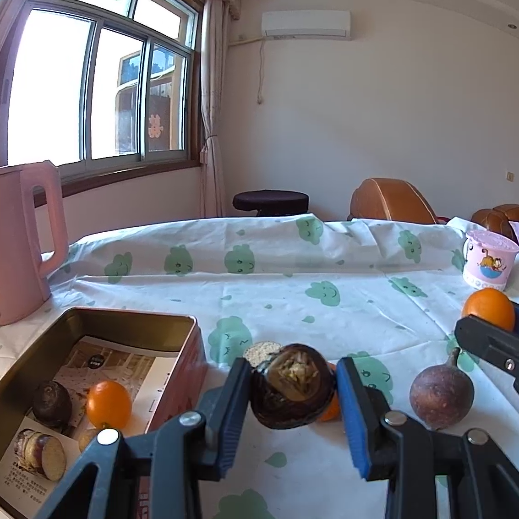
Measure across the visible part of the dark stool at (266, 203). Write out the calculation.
Actual size ≈ 58.3 cm
Edge pixels: (232, 203), (308, 203)
Apparent size = 308 - 232 = 76 px
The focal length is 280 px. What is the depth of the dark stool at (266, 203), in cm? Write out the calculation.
Depth = focal length * actual size / apparent size = 280 * 58.3 / 76 = 214.8 cm
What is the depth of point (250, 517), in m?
0.12
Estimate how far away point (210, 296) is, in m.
0.34
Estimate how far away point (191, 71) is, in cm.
164.3
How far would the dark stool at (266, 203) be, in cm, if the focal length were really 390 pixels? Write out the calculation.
Depth = focal length * actual size / apparent size = 390 * 58.3 / 76 = 299.2 cm
